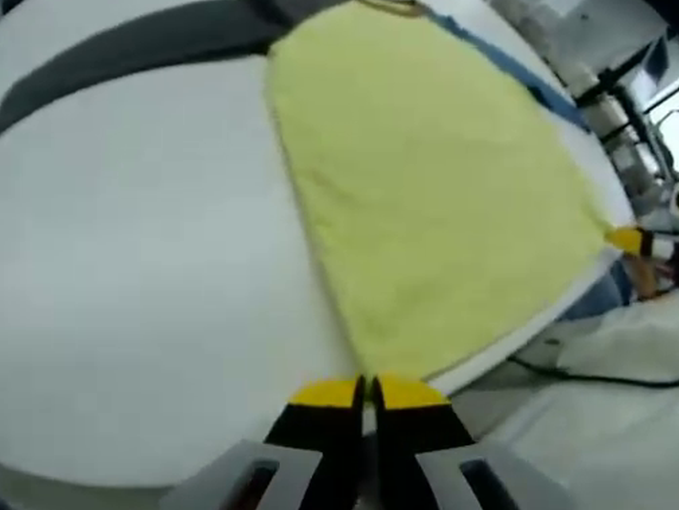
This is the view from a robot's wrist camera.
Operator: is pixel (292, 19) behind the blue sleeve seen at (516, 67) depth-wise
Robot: No
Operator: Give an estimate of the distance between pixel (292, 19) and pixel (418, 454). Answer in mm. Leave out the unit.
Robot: 317
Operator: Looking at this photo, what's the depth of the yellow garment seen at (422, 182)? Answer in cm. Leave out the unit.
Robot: 17.5
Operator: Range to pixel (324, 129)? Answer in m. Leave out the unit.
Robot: 0.166
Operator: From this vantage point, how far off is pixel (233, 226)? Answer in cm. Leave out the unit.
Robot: 13.5
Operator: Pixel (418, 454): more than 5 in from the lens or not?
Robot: No
